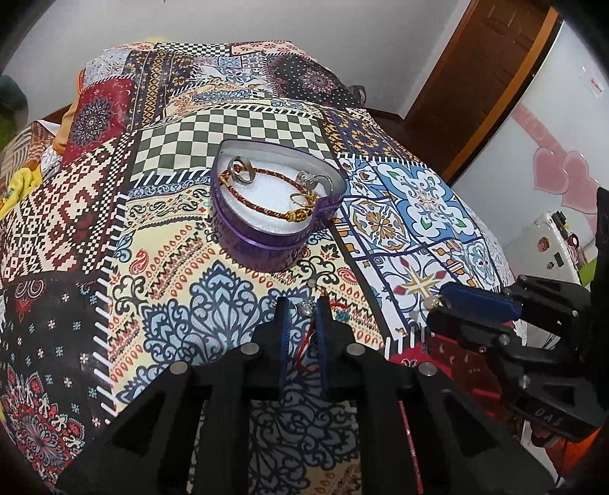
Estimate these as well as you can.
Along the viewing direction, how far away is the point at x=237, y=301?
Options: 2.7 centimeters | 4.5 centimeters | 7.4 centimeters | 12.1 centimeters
12.1 centimeters
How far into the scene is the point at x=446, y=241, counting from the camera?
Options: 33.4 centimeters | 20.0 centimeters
20.0 centimeters
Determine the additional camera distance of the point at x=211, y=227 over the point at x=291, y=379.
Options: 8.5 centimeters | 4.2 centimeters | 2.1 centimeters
4.2 centimeters
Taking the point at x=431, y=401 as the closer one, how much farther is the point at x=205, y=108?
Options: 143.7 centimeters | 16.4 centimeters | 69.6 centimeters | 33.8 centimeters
16.4 centimeters
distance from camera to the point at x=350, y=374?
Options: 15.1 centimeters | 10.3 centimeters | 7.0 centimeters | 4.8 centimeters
7.0 centimeters
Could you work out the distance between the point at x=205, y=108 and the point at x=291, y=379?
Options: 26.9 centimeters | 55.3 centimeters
26.9 centimeters
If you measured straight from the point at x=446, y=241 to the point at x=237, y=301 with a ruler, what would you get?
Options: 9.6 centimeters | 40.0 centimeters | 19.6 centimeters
19.6 centimeters
